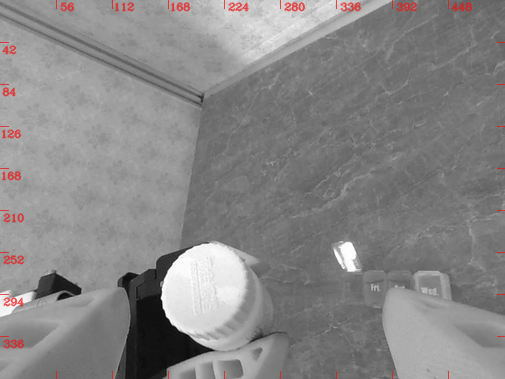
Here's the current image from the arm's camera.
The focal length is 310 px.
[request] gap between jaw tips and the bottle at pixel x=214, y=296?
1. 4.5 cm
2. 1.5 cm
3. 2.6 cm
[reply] 1.
